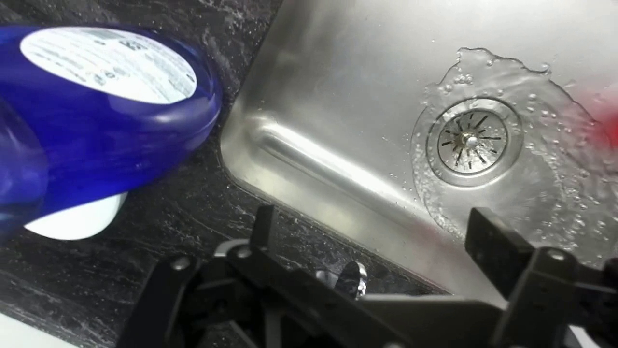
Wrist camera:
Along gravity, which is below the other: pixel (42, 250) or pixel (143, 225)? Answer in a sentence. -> Pixel (143, 225) is lower.
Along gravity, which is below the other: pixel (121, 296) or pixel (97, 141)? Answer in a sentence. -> It's pixel (121, 296).
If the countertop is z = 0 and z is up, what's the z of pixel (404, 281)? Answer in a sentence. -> It's 0.0 centimetres up.
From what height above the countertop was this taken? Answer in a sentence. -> The camera is at 28.7 centimetres.
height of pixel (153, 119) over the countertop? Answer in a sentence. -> It's 12.6 centimetres up.
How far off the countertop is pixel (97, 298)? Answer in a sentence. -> Its height is 6.3 centimetres.
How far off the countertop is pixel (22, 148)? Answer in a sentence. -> Its height is 18.3 centimetres.
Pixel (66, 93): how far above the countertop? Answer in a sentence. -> Its height is 15.6 centimetres.
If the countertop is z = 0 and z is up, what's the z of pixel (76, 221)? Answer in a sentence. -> Its height is 5.1 centimetres.
